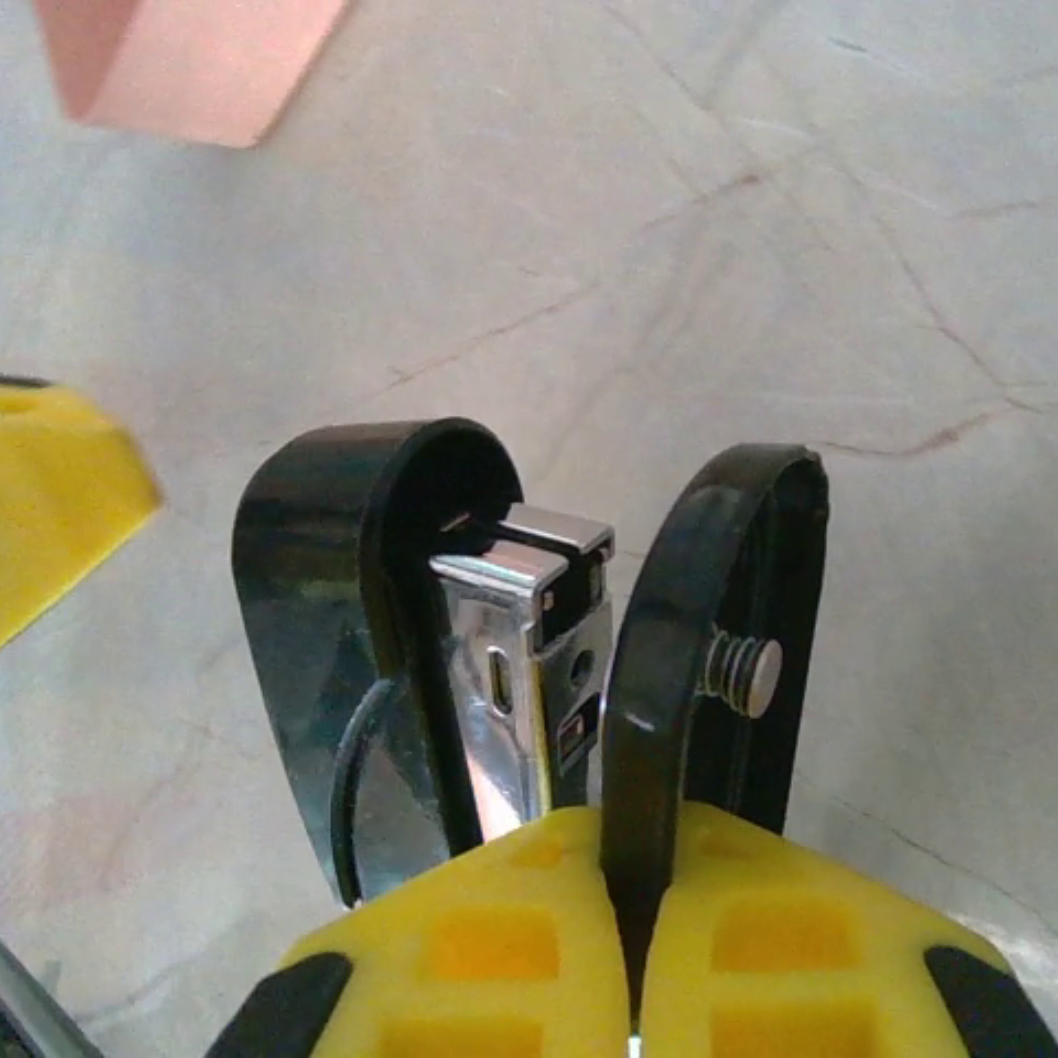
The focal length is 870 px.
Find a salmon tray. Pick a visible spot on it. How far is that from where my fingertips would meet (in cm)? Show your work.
Where the fingertips would meet: at (618, 858), depth ≈ 9.3 cm
Salmon tray: at (186, 58), depth ≈ 20.3 cm
Ahead = object depth - fingertip depth = 20.3 - 9.3 = 11.0 cm
Right of the fingertips ≈ -10.0 cm
Down from the fingertips ≈ -14.7 cm
Distance = sqrt(ahead^2 + right^2 + down^2) = sqrt(11.0^2 + (-10.0)^2 + (-14.7)^2) = 20.9 cm
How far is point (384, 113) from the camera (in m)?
0.20
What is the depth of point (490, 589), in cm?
8.6
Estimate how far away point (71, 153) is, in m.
0.34
